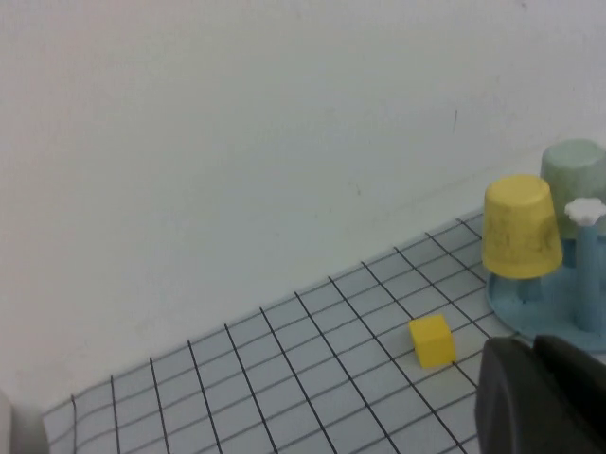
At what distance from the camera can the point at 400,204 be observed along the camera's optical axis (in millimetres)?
784

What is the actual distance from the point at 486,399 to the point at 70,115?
1.854ft

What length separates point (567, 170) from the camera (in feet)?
1.96

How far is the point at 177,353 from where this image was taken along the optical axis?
0.76 meters

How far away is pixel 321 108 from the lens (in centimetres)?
67.5

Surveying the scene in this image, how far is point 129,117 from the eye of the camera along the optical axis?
1.984 feet

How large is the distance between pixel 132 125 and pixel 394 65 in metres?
0.31

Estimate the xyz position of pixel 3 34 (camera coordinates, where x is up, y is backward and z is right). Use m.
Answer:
(0.182, -0.531, -0.277)

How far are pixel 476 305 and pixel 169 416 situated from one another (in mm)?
385

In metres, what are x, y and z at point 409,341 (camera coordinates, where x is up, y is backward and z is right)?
(-0.128, -0.673, 0.121)

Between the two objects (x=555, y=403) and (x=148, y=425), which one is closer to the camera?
(x=555, y=403)

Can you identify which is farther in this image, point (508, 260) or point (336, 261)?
point (336, 261)

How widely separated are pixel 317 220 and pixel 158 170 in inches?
8.46

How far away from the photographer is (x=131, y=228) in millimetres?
663

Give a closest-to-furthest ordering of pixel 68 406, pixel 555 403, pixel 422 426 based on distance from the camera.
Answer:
pixel 555 403 → pixel 422 426 → pixel 68 406

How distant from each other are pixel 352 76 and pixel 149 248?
0.31m

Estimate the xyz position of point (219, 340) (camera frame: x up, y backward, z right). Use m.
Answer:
(-0.143, -0.762, -0.114)

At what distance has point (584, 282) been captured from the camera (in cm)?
56.9

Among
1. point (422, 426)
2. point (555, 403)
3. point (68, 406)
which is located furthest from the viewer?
point (68, 406)

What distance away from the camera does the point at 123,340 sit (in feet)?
2.39

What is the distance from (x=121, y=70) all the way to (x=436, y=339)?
0.43m

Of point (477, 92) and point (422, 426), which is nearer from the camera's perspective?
point (422, 426)

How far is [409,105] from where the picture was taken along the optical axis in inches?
28.12
